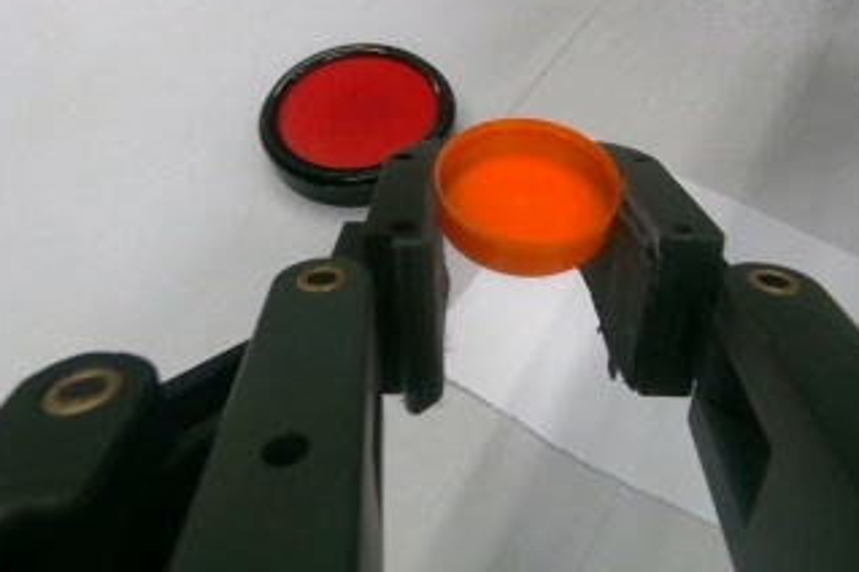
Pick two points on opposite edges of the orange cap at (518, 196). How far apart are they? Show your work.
Physical size ~ 2.4 cm
Endpoints: (438, 196), (619, 196)
Size in the image = 619 - 438 = 181 px
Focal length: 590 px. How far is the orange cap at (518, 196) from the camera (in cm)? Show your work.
Depth = focal length * physical size / size in the image = 590 * 2.4 / 181 = 7.8 cm
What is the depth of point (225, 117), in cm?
22.3
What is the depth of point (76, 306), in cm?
18.0
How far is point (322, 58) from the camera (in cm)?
22.0
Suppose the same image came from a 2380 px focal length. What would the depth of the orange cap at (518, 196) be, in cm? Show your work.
Depth = focal length * physical size / size in the image = 2380 * 2.4 / 181 = 31.6 cm
